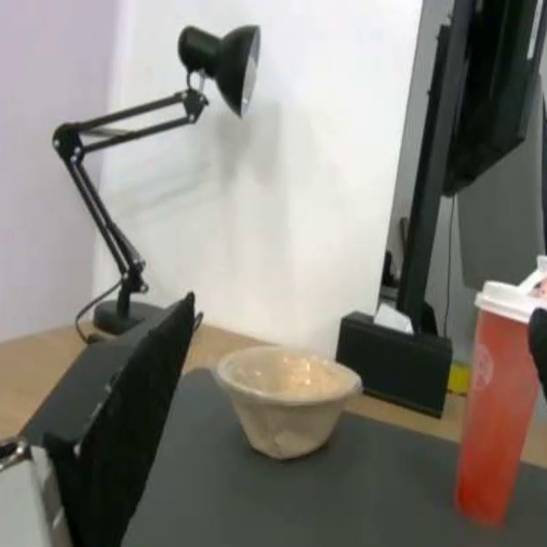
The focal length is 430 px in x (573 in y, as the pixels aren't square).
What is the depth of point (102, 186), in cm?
102.9
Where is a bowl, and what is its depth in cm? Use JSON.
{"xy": [298, 410], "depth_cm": 45.9}
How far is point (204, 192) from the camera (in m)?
0.990
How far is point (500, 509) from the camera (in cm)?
46.1
